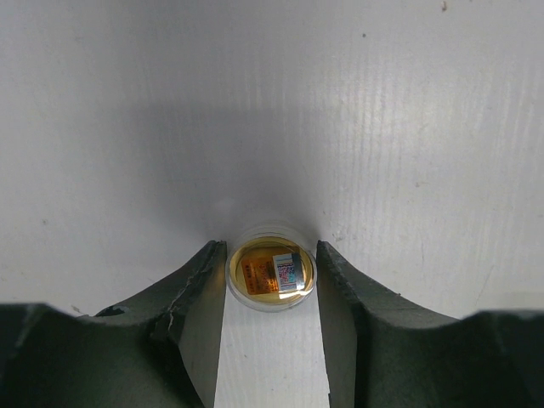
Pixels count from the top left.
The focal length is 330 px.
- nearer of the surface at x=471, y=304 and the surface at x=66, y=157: The surface at x=66, y=157
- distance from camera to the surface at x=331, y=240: 15cm
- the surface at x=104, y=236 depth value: 15cm
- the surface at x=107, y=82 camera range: 13cm
